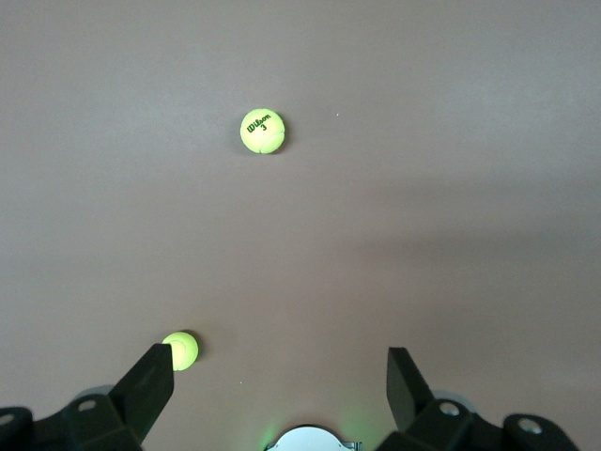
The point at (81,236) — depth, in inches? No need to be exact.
26 in.
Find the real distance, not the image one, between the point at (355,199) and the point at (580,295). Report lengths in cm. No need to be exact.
It's about 45 cm.
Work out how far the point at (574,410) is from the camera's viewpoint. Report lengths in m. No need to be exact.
Roughly 0.70 m.
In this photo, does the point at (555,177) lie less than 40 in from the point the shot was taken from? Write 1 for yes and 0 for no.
1
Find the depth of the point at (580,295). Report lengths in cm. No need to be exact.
Somewhere near 65 cm.
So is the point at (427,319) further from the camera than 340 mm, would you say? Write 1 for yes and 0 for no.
1
